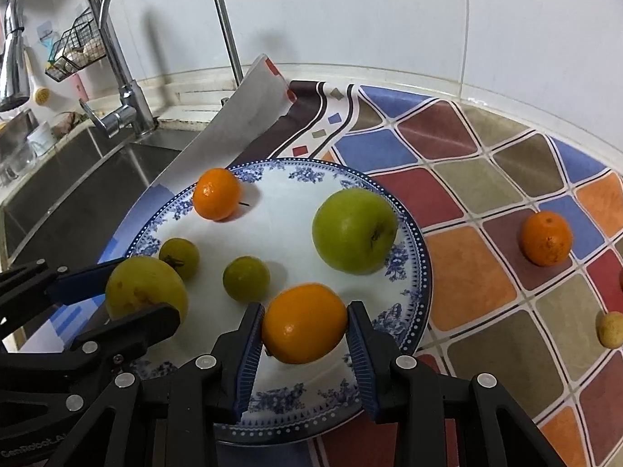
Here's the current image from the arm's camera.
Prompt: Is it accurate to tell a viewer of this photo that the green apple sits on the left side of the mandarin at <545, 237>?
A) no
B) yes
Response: B)

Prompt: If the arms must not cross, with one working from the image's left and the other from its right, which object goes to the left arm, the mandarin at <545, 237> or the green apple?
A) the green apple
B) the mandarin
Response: A)

